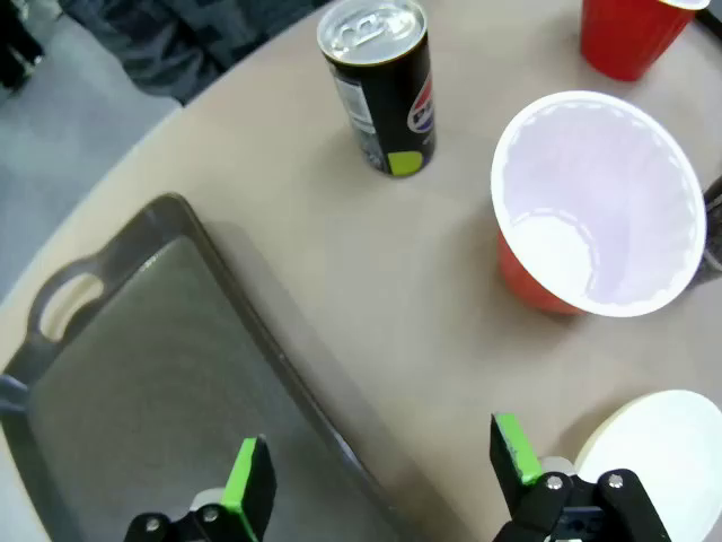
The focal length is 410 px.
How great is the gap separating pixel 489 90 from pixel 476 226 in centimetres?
11.3

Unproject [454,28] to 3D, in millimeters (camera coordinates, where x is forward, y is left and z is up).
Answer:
(290, -85, 209)

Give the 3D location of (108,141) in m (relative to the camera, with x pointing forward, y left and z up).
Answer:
(1.382, 0.979, 0.555)

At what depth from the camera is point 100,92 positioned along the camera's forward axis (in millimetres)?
1459

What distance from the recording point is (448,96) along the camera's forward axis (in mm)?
274

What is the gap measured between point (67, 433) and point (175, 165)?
0.715ft

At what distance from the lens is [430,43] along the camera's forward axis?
0.940 feet

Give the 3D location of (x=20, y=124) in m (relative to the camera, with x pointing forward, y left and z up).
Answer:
(1.518, 1.727, 0.808)

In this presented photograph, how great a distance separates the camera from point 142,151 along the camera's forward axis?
0.28 m

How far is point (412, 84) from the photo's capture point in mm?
184

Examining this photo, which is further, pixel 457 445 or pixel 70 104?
pixel 70 104

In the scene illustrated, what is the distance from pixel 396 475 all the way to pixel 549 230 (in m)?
0.17

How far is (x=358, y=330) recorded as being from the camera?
9.57 inches

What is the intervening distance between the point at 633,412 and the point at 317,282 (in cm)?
20.0

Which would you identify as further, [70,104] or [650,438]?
[70,104]

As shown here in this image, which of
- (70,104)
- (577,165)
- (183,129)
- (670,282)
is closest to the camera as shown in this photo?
(670,282)

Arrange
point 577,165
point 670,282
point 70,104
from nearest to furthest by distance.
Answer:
1. point 670,282
2. point 577,165
3. point 70,104

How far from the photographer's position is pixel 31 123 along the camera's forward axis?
150.0cm

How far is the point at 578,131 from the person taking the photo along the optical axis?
169 millimetres

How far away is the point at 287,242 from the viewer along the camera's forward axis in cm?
25.7

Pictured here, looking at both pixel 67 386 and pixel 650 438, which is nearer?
pixel 650 438

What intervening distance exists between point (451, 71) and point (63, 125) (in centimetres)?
188.9

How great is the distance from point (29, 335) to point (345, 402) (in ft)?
0.85
